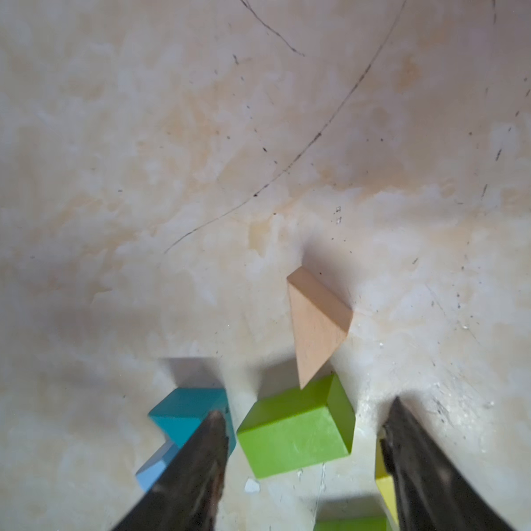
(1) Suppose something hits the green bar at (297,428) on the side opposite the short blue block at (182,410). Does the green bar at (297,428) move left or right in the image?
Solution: Left.
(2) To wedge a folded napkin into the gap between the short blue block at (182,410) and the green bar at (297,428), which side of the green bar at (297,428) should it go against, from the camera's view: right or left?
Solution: Left.
